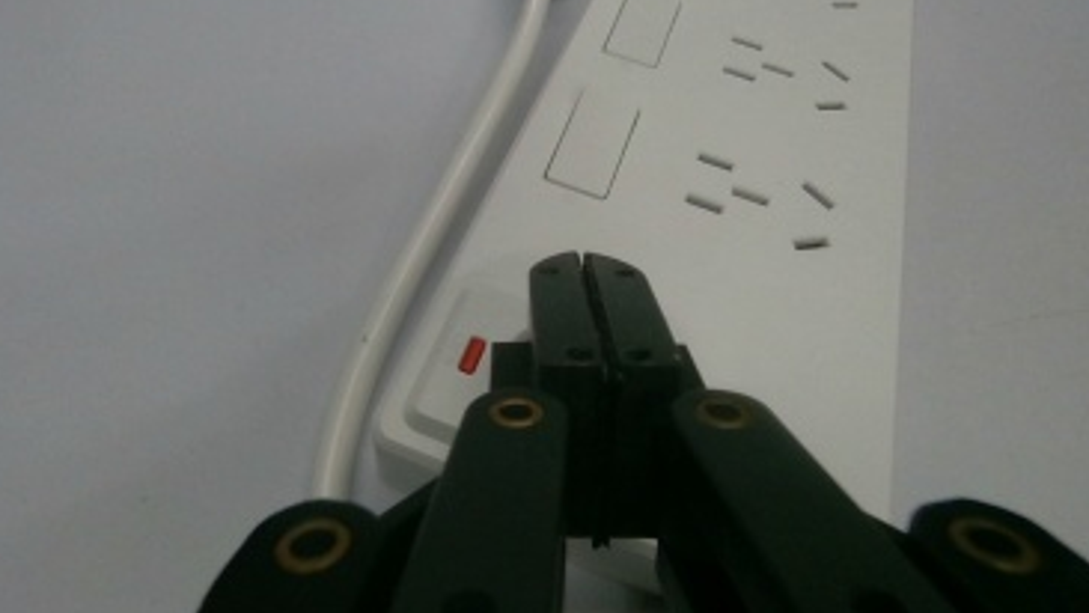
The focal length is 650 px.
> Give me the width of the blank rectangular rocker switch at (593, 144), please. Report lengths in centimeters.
1.4 cm.
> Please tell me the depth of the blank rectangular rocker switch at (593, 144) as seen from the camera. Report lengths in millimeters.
140 mm.
